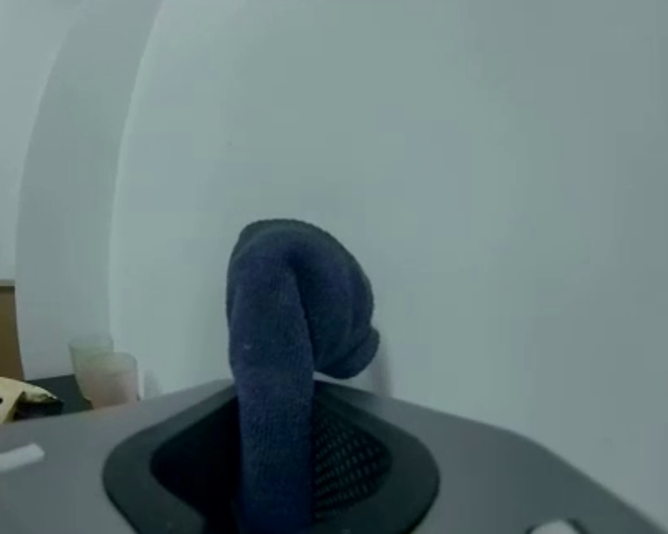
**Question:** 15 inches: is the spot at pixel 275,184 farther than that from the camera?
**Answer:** no

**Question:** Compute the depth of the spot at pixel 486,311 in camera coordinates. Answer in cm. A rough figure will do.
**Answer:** Its depth is about 12 centimeters.

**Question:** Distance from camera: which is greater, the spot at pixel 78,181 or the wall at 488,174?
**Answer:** Looks like the spot at pixel 78,181.

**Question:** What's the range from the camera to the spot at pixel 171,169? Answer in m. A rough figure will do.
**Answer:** 0.27 meters, roughly.

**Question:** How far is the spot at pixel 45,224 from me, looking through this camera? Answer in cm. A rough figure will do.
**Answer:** That's 27 centimeters.

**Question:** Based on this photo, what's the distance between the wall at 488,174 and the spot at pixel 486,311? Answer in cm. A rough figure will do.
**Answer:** That's roughly 7 centimeters.

